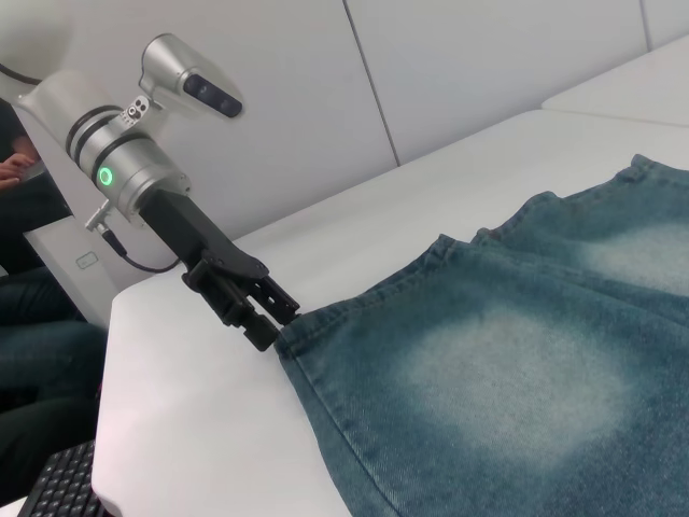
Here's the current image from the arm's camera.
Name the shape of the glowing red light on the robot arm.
The glowing light on the robot arm is green, not red, and it is ring-shaped.
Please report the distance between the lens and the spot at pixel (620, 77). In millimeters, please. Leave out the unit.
869
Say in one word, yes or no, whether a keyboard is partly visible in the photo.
Yes
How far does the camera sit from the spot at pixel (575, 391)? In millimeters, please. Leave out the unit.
354
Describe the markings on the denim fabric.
Pale faded patches
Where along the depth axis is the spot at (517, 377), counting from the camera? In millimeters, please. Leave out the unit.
382
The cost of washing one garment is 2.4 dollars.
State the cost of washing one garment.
Washing one garment costs 2.4 dollars.
